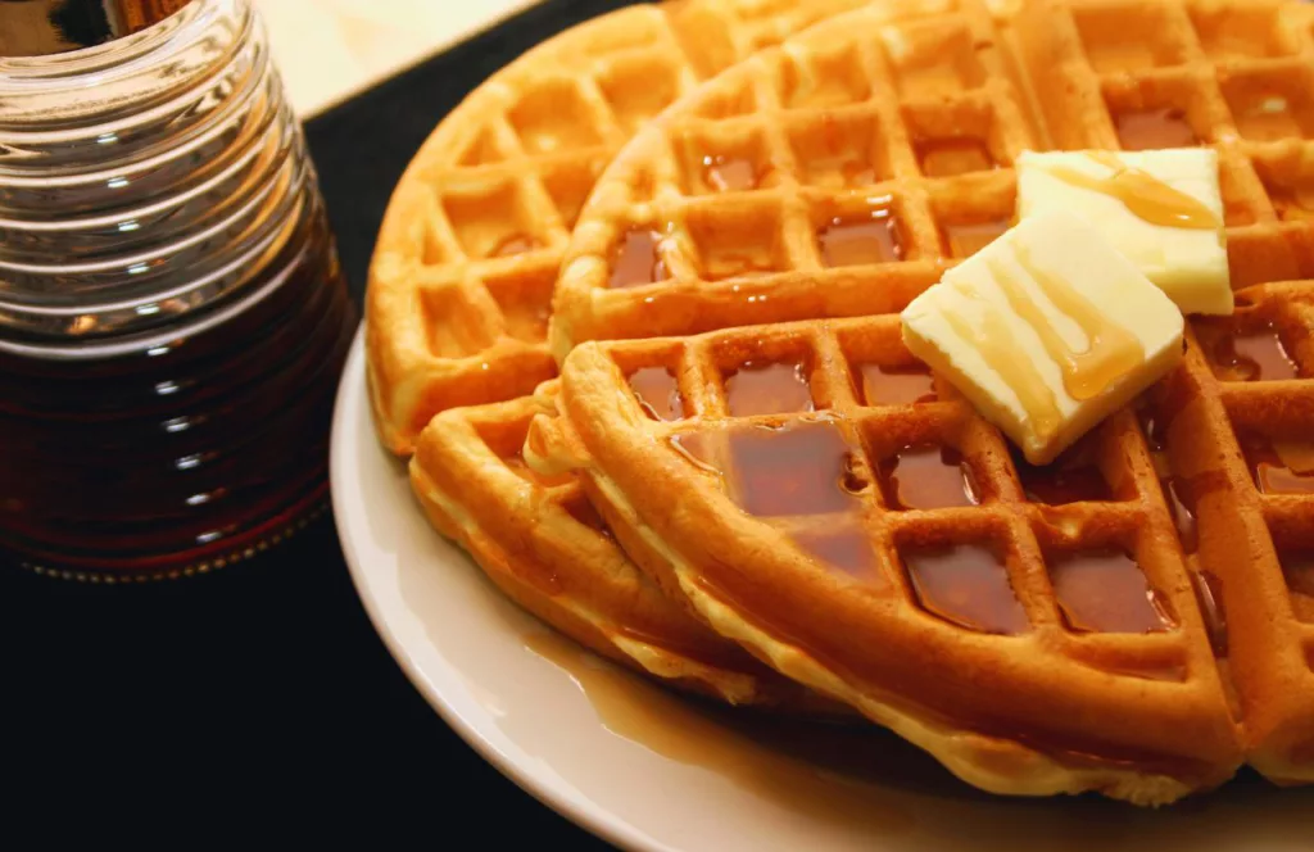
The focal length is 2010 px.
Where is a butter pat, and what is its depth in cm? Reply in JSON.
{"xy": [1045, 331], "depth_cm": 30.3}
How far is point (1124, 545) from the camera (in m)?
0.29
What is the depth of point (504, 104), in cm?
38.0
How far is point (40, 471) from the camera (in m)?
0.36
